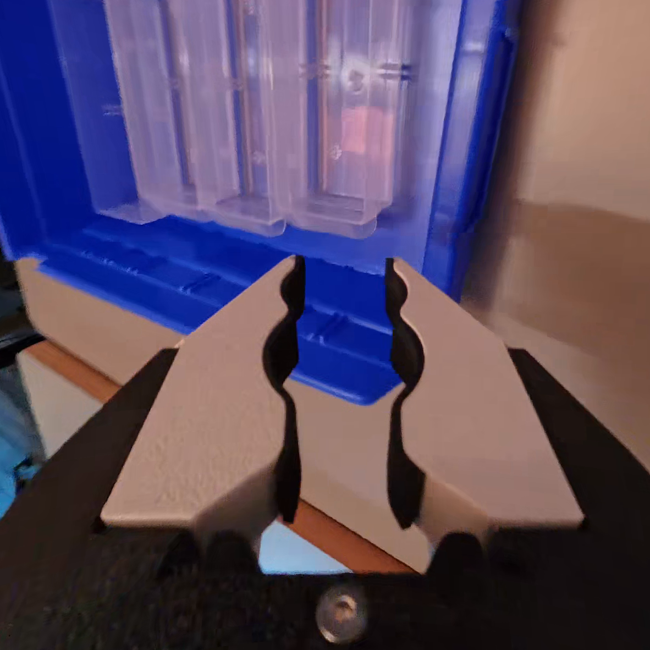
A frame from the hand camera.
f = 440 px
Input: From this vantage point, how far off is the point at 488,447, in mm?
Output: 74
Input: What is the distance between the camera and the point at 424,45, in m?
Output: 0.210
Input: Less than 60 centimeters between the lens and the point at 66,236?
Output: yes
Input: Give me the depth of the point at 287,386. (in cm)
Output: 37.7
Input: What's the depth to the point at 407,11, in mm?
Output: 207
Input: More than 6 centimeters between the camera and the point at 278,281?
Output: yes
